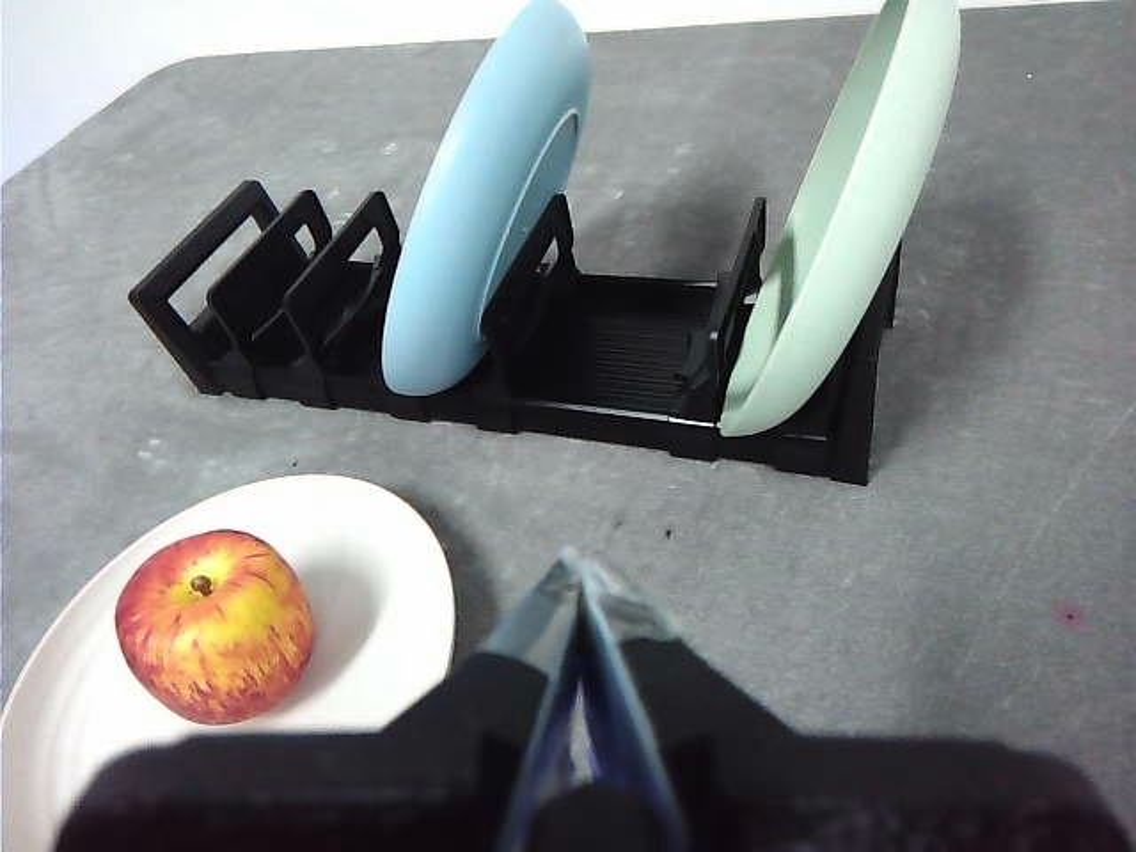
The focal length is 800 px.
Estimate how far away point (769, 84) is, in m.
0.621
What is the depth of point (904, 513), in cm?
34.6
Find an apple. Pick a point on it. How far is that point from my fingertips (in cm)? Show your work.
Where the fingertips would meet: at (581, 577), depth ~ 13.4 cm
Apple: at (215, 625), depth ~ 30.0 cm
Ahead = object depth - fingertip depth = 30.0 - 13.4 = 16.6 cm
Right of the fingertips ~ -13.6 cm
Down from the fingertips ~ 4.9 cm
Distance = sqrt(ahead**2 + right**2 + down**2) = sqrt(16.6**2 + (-13.6)**2 + 4.9**2) = 22.0 cm
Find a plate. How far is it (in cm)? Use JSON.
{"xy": [368, 560], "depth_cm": 37.8}
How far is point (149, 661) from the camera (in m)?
0.299
